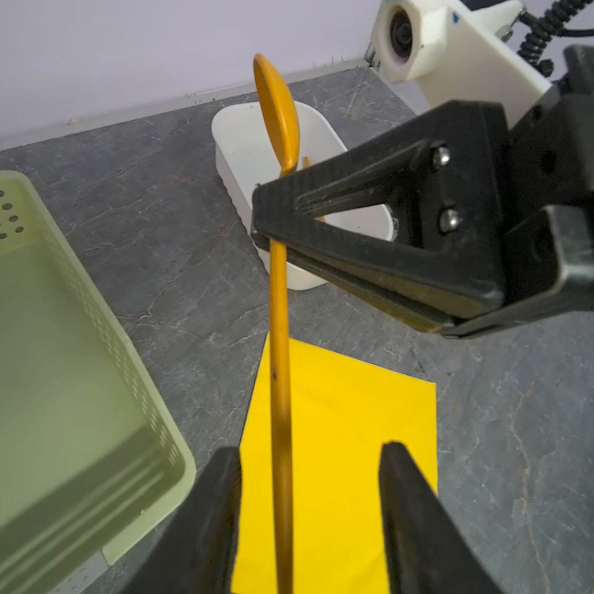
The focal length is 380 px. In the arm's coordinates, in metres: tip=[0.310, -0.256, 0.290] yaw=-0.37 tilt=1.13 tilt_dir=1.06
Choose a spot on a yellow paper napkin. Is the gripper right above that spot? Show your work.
Yellow paper napkin: pixel (346, 388)
Where the gripper would land: (280, 485)
Offset right in the image ≈ 0.127 m
Offset up in the image ≈ 0.117 m
Image right, in the arm's axes = (cos(yaw), sin(yaw)) = (cos(-0.37), sin(-0.37)) = (0.932, -0.362)
Image up, in the arm's axes = (-sin(yaw), cos(yaw)) = (0.362, 0.932)
Move = offset right × image right + offset up × image up = 0.127 × (0.932, -0.362) + 0.117 × (0.362, 0.932) = (0.161, 0.063) m
Goal = tip + move = (0.310, -0.256) + (0.161, 0.063) = (0.471, -0.193) m
Length of the move = √(0.161² + 0.063²) = 0.173 m
Lined up (within 0.02 m)? 0.173 ≥ 0.02, so no
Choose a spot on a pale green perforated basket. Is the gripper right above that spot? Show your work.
Pale green perforated basket: pixel (5, 187)
Where the gripper would land: (280, 485)
Offset right in the image ≈ -0.211 m
Offset up in the image ≈ 0.227 m
Image right, in the arm's axes = (cos(yaw), sin(yaw)) = (cos(-0.37), sin(-0.37)) = (0.932, -0.362)
Image up, in the arm's axes = (-sin(yaw), cos(yaw)) = (0.362, 0.932)
Move = offset right × image right + offset up × image up = -0.211 × (0.932, -0.362) + 0.227 × (0.362, 0.932) = (-0.114, 0.288) m
Goal = tip + move = (0.310, -0.256) + (-0.114, 0.288) = (0.196, 0.032) m
Length of the move = √((-0.114)² + 0.288²) = 0.310 m
Lined up (within 0.02 m)? 0.310 ≥ 0.02, so no
